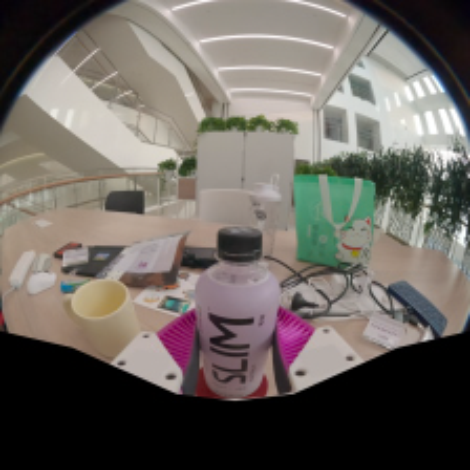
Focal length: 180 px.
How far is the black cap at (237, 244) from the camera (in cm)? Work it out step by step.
True size ≈ 2.2 cm
Edge pixels: (219, 244), (261, 244)
Apparent size = 261 − 219 = 42 px
Depth = focal length × true size ÷ apparent size = 180 × 2.2 ÷ 42 = 9.4 cm
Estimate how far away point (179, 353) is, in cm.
7.8
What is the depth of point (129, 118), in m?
3.318
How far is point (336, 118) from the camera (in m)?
4.871
